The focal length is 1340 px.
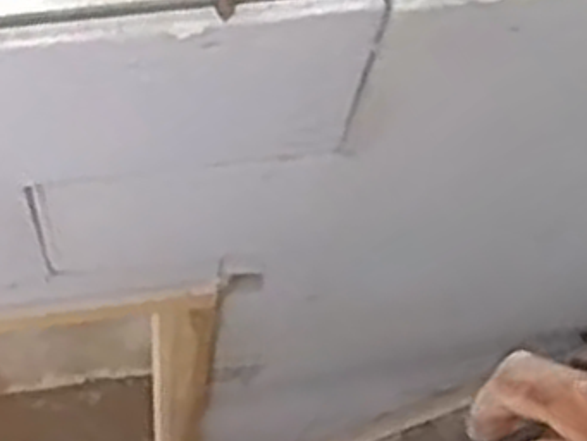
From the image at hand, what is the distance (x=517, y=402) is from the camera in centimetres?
53.2

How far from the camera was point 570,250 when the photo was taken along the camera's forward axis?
1249 millimetres

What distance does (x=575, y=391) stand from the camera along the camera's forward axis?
507 mm

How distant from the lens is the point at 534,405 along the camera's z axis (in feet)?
1.722

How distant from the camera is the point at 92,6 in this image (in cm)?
70.8
